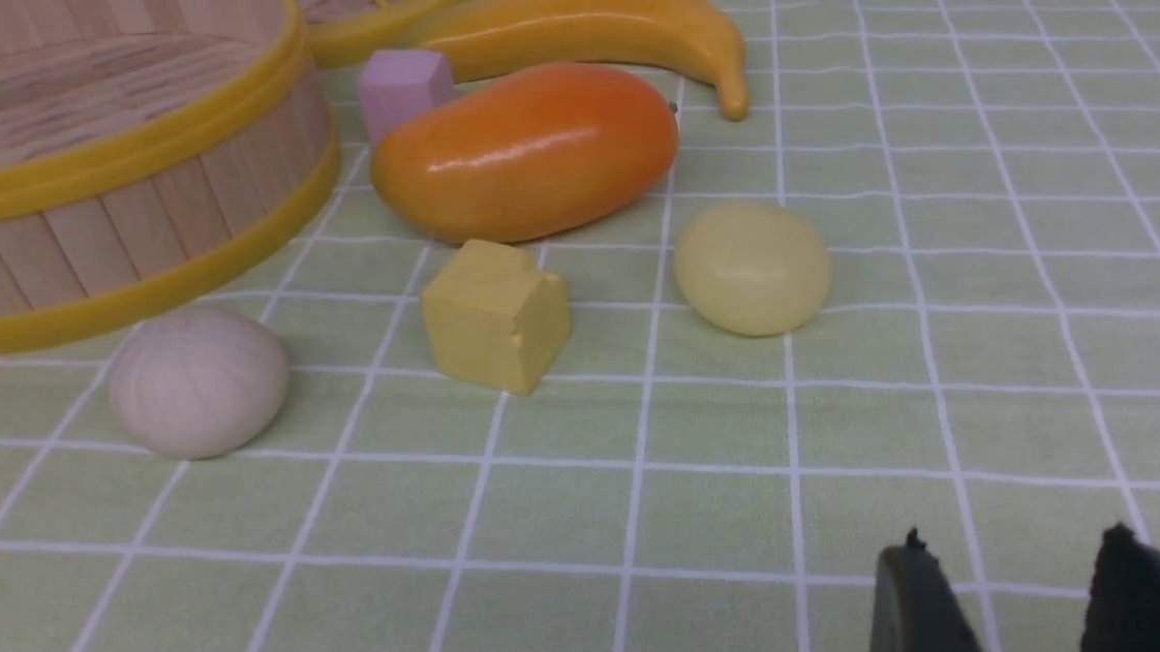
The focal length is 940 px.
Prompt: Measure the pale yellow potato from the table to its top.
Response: 3.7 cm.

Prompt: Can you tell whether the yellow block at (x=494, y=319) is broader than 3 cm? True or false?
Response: True.

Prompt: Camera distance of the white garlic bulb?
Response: 28.2 cm.

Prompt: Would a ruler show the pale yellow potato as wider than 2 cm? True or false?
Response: True.

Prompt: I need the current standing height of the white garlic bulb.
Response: 3.9 cm.

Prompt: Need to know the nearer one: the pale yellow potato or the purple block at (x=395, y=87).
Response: The pale yellow potato.

